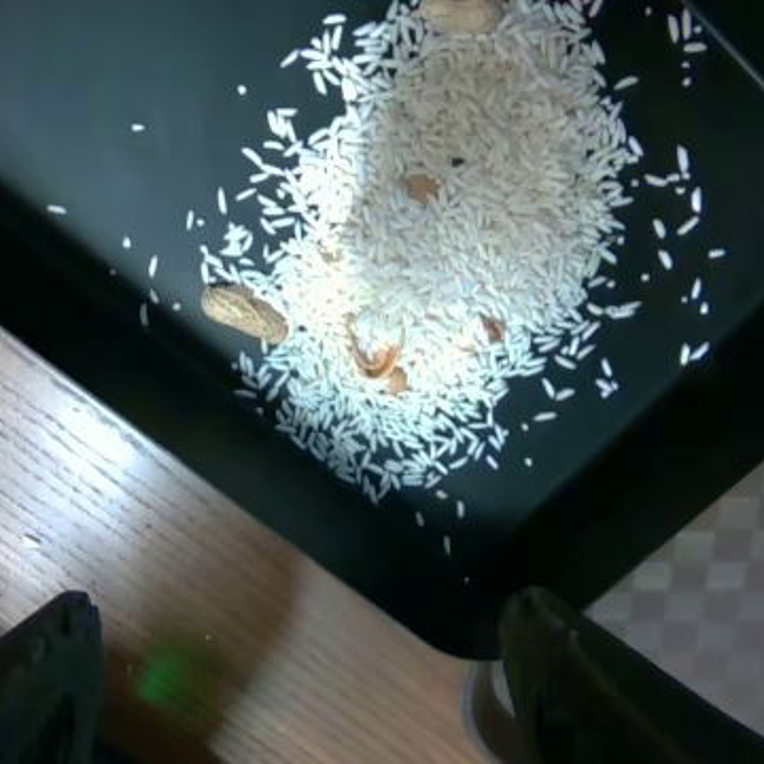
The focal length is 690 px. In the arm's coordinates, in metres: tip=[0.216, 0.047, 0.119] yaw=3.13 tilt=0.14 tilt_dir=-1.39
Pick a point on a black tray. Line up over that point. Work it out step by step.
Black tray: at (9, 85)
Where the gripper would land: (304, 363)
Gap right in the image ≈ -0.086 m
Gap up in the image ≈ 0.081 m
Image right, in the arm's axes = (cos(yaw), sin(yaw)) = (cos(3.13), sin(3.13)) = (-1.000, 0.012)
Image up, in the arm's axes = (-sin(yaw), cos(yaw)) = (-0.012, -1.000)
Move = gap right · image right + gap up · image up = -0.086 · (-1.000, 0.012) + 0.081 · (-0.012, -1.000) = (0.085, -0.082) m
New position = tip + move = (0.216, 0.047) + (0.085, -0.082) = (0.301, -0.035) m
Distance to move = √(0.085² + (-0.082)²) = 0.118 m
Lined up before moving (within 0.02 m)? 0.118 ≥ 0.02, so no
